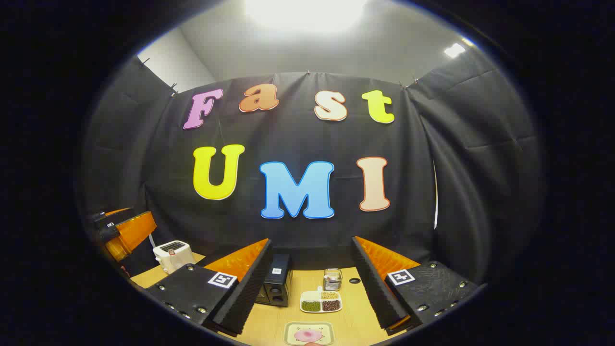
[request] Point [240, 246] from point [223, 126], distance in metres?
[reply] 0.736 m
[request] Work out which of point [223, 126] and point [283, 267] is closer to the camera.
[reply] Point [283, 267]
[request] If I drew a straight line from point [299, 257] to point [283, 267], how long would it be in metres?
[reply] 0.232 m
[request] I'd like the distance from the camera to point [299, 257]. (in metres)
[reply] 0.673 m
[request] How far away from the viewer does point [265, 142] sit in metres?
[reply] 0.712 m
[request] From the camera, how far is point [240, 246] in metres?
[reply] 0.663 m
